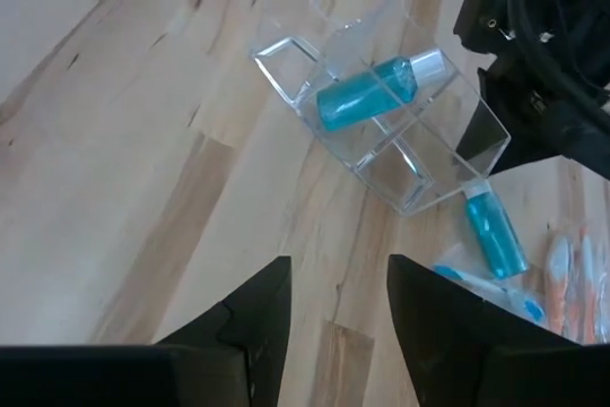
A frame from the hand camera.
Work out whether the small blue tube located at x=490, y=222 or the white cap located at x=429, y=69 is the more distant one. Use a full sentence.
Of the two, the small blue tube located at x=490, y=222 and the white cap located at x=429, y=69, the farther is the small blue tube.
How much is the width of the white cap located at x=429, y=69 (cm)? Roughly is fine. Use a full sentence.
The physical width of the white cap located at x=429, y=69 comes out to 2 cm.
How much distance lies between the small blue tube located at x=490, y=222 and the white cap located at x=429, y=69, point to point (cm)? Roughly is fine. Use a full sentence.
A straight line from the small blue tube located at x=490, y=222 to the white cap located at x=429, y=69 would be 15 cm long.
